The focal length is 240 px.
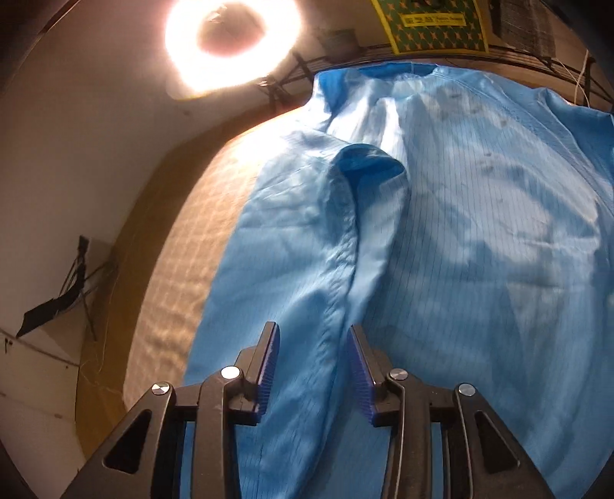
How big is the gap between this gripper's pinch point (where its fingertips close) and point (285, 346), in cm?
2.8

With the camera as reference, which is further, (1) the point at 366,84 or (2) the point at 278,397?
(1) the point at 366,84

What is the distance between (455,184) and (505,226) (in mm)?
50

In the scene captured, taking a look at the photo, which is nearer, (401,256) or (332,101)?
(401,256)

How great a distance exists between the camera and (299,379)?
5.25 inches

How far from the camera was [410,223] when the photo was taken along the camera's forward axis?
15.3cm

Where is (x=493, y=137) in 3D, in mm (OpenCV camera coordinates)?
(167, -116, 140)

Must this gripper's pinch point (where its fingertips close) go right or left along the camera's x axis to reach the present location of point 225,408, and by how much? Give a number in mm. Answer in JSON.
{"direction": "left", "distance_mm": 27}

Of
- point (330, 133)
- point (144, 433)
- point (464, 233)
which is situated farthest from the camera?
point (330, 133)

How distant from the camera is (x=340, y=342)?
0.132 metres

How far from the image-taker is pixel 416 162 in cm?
16.7

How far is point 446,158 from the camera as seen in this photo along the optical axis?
0.513 ft

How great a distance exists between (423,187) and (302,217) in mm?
101

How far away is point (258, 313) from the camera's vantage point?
0.175m

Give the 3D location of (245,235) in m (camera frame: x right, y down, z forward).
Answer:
(-0.061, -0.030, 0.223)

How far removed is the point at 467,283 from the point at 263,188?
21.6cm

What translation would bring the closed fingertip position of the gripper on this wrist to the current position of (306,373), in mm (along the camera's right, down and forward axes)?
(-3, 28, 4)

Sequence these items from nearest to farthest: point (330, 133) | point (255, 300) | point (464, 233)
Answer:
point (464, 233) < point (255, 300) < point (330, 133)

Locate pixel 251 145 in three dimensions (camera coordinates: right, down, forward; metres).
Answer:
(-0.104, -0.220, 0.383)

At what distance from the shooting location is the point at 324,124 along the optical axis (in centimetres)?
25.8

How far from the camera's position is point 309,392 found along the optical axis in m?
0.126

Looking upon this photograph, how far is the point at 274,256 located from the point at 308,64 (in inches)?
41.22

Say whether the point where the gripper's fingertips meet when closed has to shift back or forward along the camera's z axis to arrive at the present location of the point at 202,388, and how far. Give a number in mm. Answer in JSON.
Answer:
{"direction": "back", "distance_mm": 60}

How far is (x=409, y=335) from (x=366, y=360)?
0.169ft

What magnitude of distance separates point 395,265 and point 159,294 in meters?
0.365

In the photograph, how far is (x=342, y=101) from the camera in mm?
266

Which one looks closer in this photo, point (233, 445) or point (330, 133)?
point (233, 445)
